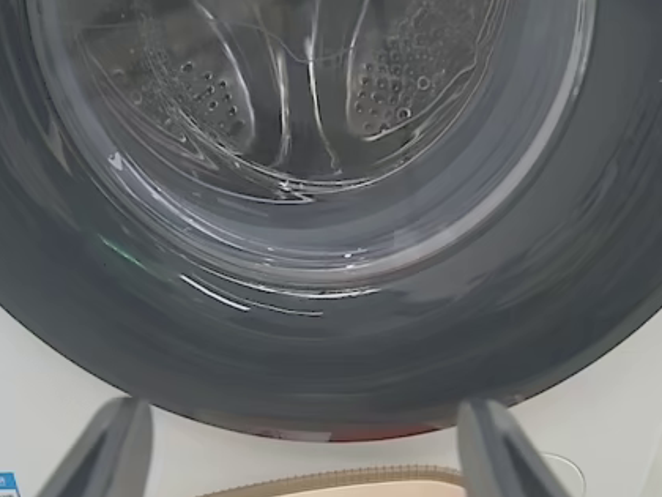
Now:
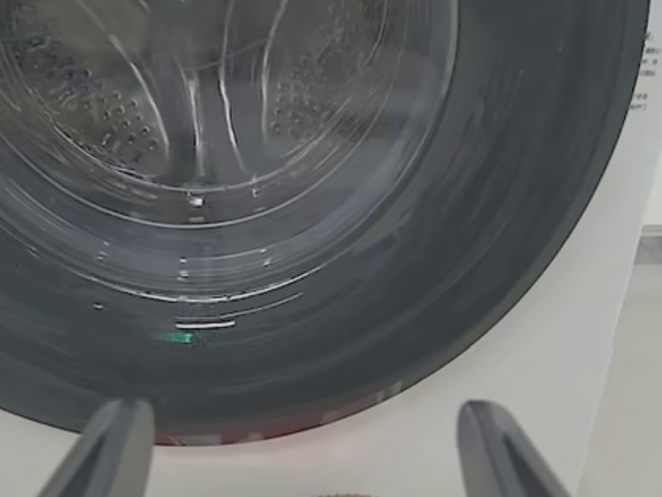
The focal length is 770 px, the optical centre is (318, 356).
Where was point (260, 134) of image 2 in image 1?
[360, 114]
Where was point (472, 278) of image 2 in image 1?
[563, 258]
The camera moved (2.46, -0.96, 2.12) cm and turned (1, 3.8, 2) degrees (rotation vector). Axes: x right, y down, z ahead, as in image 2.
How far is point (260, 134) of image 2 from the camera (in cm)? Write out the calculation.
Same point in image 1: (360, 114)
Lens distortion: small
With the camera's turn undone = (360, 114) rotated by (-1, -3.8, -2) degrees = (301, 129)
Shift in x = 301 − 260 = 41 px
Pixels from centre = 301 − 318 = -17 px
Depth = (focal length × move right − pixels from centre × move ahead) / shift = (770 × 2.46 − (-17) × 2.12) / 41 = (1894.2 − (-36.04)) / 41 = 1930.24 / 41 = 47.1 cm
